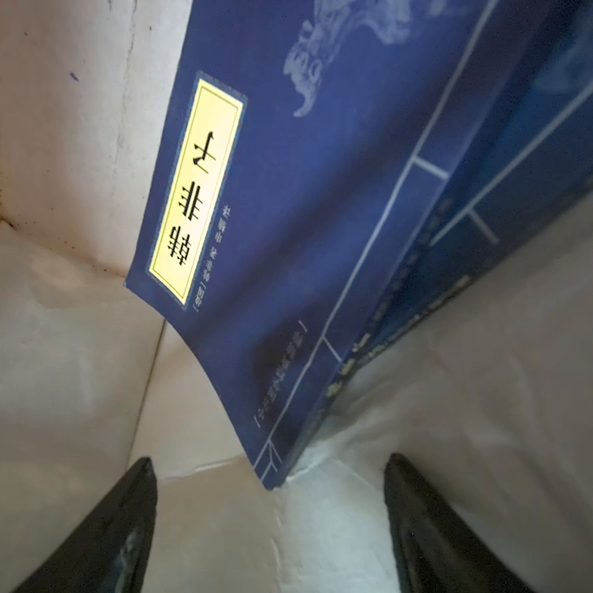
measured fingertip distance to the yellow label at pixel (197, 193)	95mm
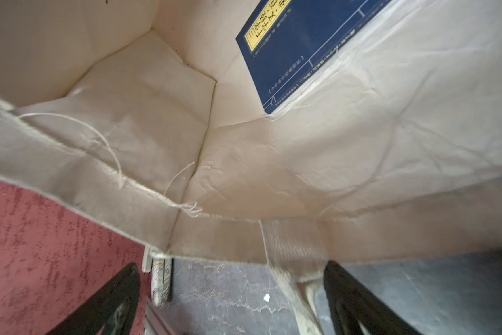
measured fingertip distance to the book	197mm
